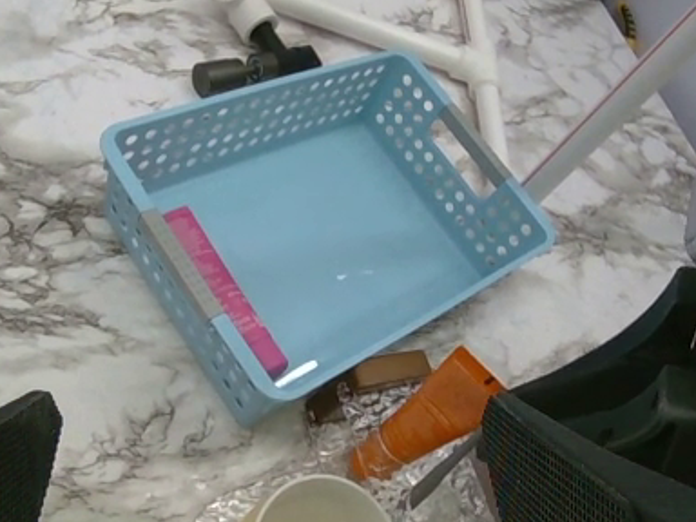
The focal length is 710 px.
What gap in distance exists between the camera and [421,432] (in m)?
0.41

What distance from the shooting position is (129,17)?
2.045ft

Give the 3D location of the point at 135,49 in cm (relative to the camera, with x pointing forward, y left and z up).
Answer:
(60.5, 18.1, 17.8)

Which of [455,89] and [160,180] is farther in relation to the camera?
[455,89]

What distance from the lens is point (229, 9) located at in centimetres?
64.8

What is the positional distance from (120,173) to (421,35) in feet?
1.34

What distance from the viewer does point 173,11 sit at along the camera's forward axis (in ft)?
2.13

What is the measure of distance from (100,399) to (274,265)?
171mm

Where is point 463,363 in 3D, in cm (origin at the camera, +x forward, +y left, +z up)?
(37.1, -5.9, -5.4)

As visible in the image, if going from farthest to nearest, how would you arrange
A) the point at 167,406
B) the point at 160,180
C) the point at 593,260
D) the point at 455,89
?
the point at 455,89 > the point at 593,260 > the point at 160,180 > the point at 167,406

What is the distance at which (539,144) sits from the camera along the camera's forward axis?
77.8cm

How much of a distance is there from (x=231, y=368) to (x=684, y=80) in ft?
2.53

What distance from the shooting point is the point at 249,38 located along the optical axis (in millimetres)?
653

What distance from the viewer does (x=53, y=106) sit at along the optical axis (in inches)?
21.26

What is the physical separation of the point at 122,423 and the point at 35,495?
319mm

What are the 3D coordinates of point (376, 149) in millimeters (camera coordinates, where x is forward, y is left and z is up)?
(660, -24, 100)

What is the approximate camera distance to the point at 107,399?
438 mm

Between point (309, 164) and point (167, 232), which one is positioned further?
point (309, 164)

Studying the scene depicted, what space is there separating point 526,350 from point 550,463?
51.8 cm

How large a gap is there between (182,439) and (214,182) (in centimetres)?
21.3

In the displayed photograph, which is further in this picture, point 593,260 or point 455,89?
point 455,89

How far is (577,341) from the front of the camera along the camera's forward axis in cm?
64.6

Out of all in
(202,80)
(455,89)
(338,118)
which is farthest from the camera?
(455,89)
